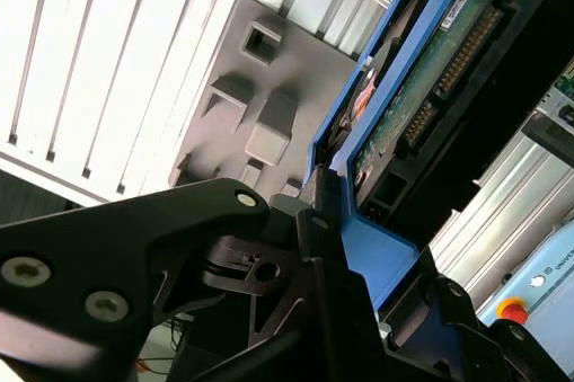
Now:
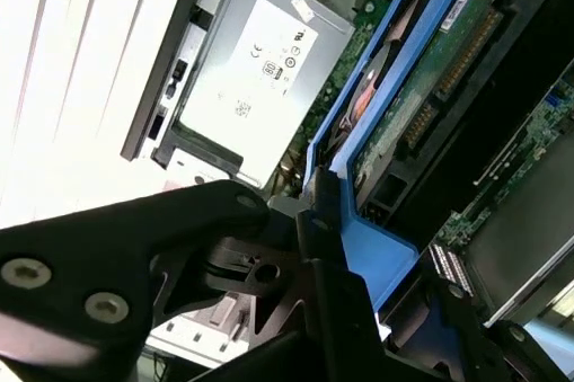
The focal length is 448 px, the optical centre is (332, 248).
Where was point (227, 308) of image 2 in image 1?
hidden
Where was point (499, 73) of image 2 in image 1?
moved
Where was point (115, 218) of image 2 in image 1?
on the gripper
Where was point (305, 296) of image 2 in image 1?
on the gripper
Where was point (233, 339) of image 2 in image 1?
hidden
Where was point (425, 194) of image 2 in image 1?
moved
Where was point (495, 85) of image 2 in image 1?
moved
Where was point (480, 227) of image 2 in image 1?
out of view
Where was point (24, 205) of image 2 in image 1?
[56, 66]
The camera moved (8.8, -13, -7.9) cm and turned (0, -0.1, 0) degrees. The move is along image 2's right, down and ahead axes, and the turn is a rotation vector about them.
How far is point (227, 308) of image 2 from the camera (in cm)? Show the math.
Same point in image 1: hidden, so can't triangulate
Estimated depth: about 58.0 cm
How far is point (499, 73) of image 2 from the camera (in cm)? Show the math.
Same point in image 1: it moved, so can't triangulate
Estimated depth: about 11.6 cm
